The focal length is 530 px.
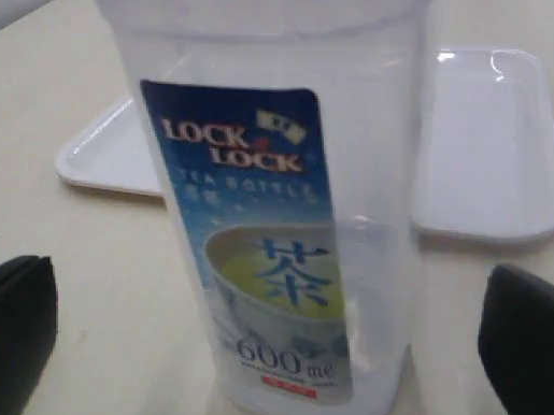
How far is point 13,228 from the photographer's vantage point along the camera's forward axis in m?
0.266

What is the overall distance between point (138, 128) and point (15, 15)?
34.9cm

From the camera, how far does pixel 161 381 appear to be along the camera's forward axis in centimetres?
18.9

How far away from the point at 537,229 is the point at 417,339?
7.5 centimetres

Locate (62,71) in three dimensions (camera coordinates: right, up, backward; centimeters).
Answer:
(-17.3, 11.0, -42.6)

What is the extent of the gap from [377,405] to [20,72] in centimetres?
39.9

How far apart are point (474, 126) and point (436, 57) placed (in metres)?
0.091

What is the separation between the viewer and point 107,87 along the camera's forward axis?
15.41 inches

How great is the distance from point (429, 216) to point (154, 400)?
0.136 m

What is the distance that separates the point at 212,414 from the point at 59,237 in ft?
0.418

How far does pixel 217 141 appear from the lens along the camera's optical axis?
0.345ft

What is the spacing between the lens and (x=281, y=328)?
0.136 meters

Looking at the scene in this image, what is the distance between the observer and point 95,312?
21.7 centimetres

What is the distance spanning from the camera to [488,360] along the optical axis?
119mm

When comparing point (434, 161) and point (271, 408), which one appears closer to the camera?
point (271, 408)

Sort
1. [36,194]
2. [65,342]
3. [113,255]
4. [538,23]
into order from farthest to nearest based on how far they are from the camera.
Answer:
[538,23] > [36,194] > [113,255] > [65,342]

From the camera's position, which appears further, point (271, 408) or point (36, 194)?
point (36, 194)

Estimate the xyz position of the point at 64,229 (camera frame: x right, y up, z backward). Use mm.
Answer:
(-104, -11, -261)

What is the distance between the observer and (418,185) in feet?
0.840

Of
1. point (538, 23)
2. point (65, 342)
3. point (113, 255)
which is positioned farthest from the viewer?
point (538, 23)

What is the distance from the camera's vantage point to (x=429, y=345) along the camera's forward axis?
0.188 m

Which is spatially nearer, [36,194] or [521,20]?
[36,194]

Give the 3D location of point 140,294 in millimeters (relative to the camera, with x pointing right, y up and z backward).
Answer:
(-57, -36, -222)
